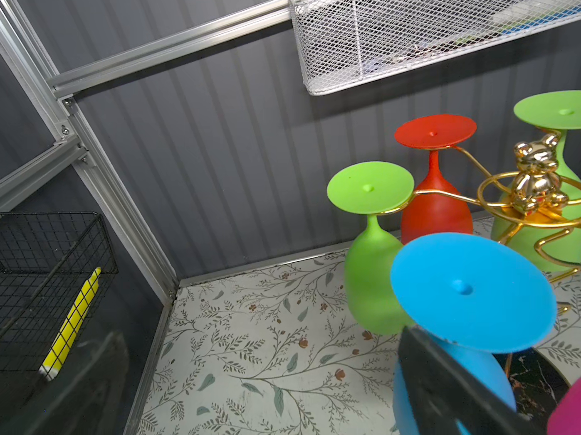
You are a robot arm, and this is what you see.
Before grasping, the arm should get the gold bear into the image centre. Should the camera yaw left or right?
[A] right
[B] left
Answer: [A]
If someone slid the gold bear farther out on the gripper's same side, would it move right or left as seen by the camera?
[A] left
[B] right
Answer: [B]
